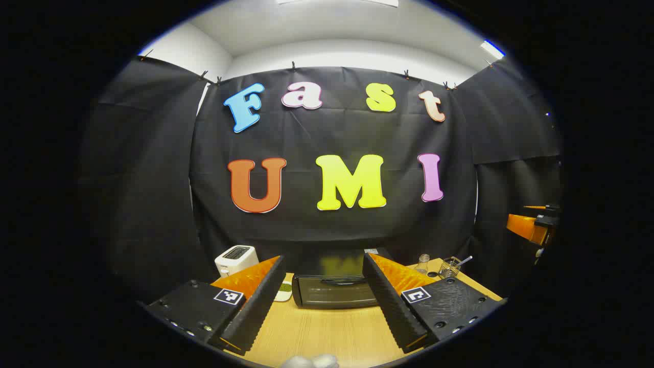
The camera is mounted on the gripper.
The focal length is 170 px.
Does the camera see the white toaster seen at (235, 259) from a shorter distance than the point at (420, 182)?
Yes.
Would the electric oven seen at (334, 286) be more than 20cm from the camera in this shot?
Yes.
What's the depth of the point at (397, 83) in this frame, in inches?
The camera is 30.2in from the point at (397, 83).
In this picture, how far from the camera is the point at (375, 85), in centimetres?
Roughly 76.4cm.
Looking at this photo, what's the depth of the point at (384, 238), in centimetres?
That's 70.2cm.
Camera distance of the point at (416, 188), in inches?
The depth is 28.6in.
